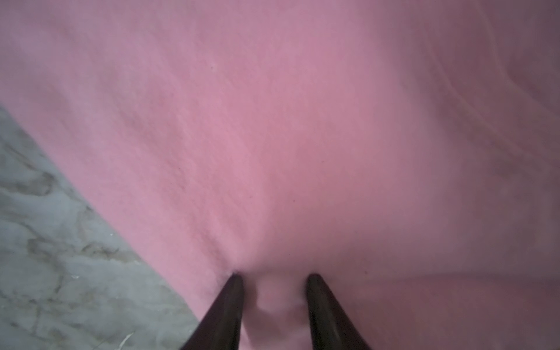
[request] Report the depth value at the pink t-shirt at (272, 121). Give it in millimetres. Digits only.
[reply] 88
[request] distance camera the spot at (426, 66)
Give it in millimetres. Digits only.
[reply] 86
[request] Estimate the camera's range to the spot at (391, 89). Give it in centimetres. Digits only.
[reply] 8.8
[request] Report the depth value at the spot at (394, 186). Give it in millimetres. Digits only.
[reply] 94
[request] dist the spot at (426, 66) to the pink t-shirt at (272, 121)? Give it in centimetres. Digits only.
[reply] 7.1
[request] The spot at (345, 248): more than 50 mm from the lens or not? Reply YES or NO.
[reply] YES
